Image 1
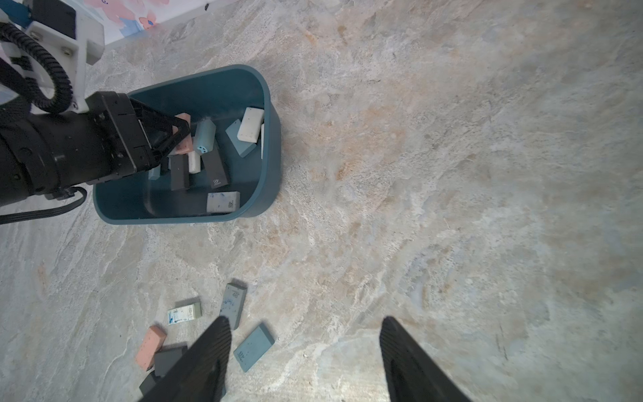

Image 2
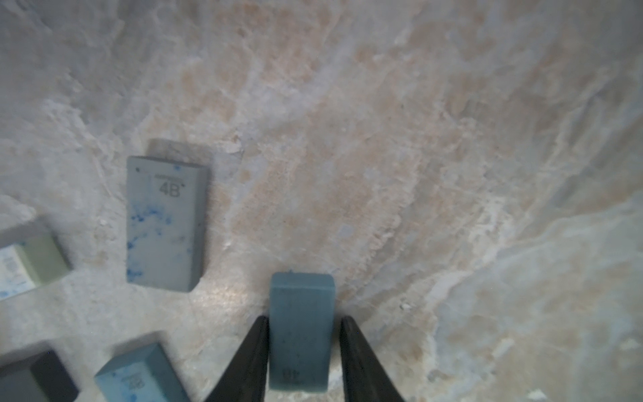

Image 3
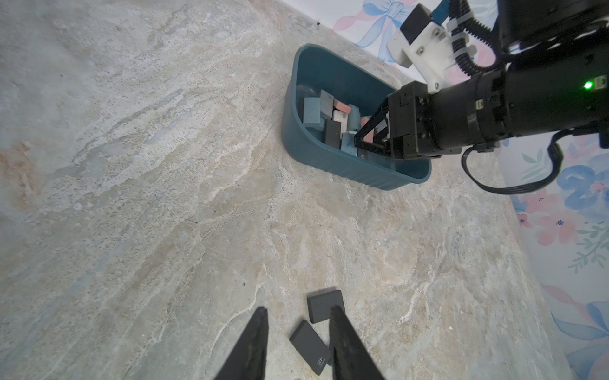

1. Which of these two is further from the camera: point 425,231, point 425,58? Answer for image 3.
point 425,231
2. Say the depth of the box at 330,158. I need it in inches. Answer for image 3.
about 10.6 inches
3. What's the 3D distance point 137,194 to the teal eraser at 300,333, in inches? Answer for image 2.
about 3.0 inches
